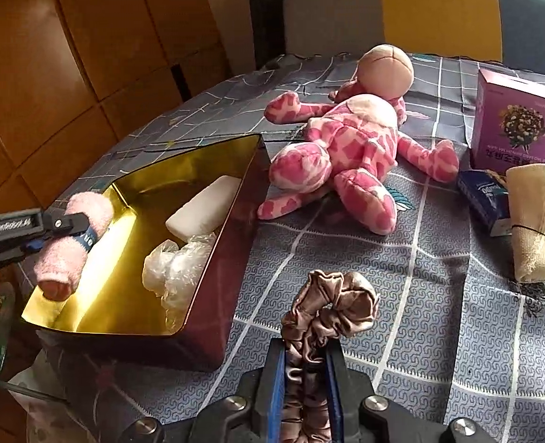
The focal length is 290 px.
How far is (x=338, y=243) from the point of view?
25.0 cm

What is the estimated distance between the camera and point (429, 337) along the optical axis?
6.46 inches

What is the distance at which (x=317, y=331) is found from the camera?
0.104 meters

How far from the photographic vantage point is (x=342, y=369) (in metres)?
0.087

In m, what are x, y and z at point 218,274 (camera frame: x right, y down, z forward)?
(-0.039, 0.037, 0.206)

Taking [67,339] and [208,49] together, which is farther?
[208,49]

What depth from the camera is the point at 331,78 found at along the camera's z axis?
0.667 meters

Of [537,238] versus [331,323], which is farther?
[537,238]

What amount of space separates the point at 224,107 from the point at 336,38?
0.489 m

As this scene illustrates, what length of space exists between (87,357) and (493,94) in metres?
0.497

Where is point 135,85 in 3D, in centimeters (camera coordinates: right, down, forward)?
(-56.2, -57.2, 101.0)

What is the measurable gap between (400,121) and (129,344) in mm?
411

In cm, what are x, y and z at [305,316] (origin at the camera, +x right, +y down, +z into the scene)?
(1.2, 3.6, 10.6)

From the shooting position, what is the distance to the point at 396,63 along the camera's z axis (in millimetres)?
290

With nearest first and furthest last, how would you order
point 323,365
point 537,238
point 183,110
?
1. point 323,365
2. point 537,238
3. point 183,110

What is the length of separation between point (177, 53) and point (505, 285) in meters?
1.420

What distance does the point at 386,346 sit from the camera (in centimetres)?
16.8

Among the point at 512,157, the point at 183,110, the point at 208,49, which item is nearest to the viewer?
the point at 512,157

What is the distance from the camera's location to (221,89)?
2.904 ft

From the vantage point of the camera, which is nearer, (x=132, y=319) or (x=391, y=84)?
(x=132, y=319)

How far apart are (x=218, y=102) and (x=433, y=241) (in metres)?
0.737

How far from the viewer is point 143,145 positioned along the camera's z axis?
2.329 ft

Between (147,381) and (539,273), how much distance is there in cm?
32.5
